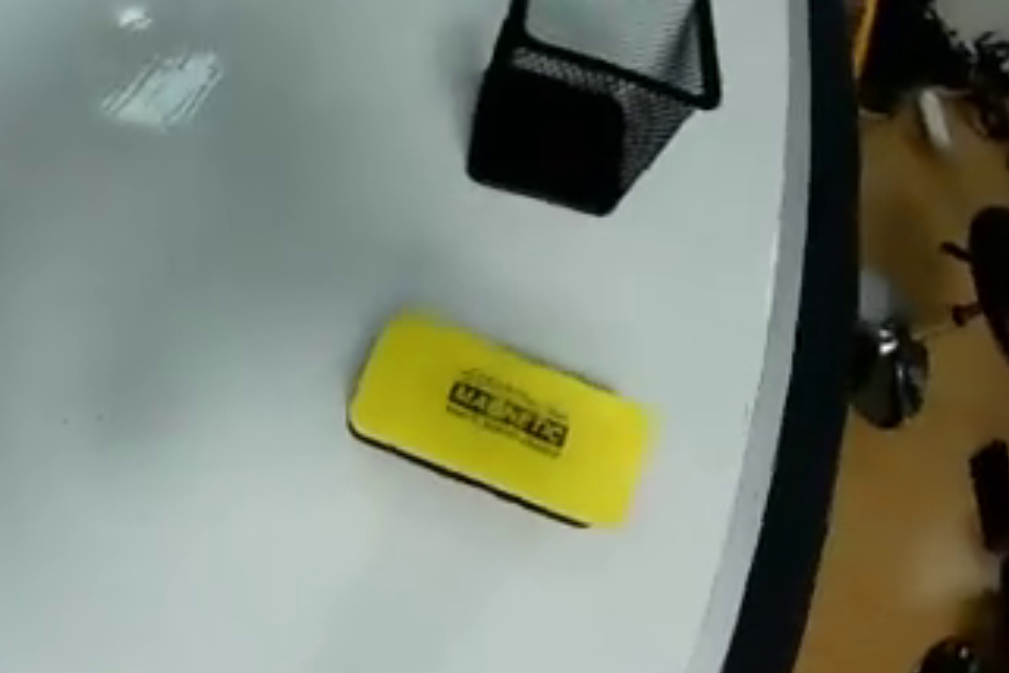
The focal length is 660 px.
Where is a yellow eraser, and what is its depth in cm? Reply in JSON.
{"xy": [447, 397], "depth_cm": 23.9}
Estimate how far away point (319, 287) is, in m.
0.27
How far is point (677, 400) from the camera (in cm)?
27.8
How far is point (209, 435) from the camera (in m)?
0.25
